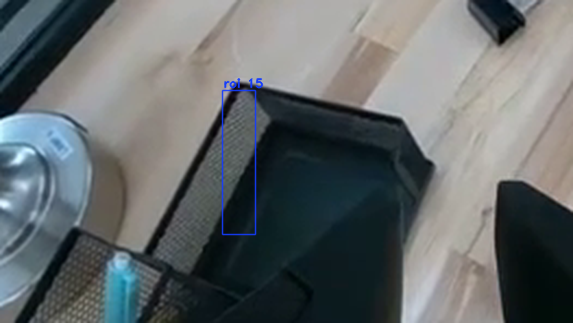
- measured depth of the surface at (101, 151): 45.1 centimetres
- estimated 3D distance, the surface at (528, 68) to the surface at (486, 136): 4.6 centimetres
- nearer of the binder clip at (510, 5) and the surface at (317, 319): the surface at (317, 319)
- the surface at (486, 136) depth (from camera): 36.6 centimetres
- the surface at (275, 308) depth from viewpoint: 6.9 centimetres
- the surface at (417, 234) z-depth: 35.9 centimetres
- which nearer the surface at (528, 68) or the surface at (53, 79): the surface at (528, 68)
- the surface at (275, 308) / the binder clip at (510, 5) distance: 35.8 centimetres
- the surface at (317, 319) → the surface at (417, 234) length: 30.1 centimetres
